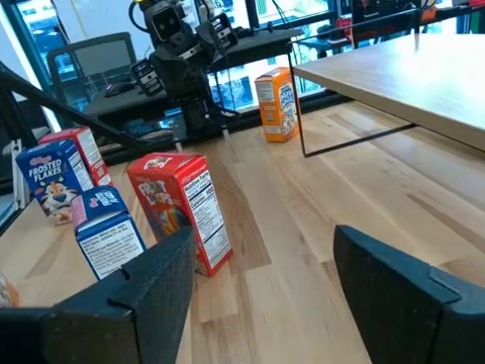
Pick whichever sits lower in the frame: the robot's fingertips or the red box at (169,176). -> the robot's fingertips
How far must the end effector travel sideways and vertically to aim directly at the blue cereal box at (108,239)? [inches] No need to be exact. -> 4 inches left, 3 inches down
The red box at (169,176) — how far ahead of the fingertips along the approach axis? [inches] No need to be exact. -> approx. 7 inches
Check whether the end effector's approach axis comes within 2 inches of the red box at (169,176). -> no
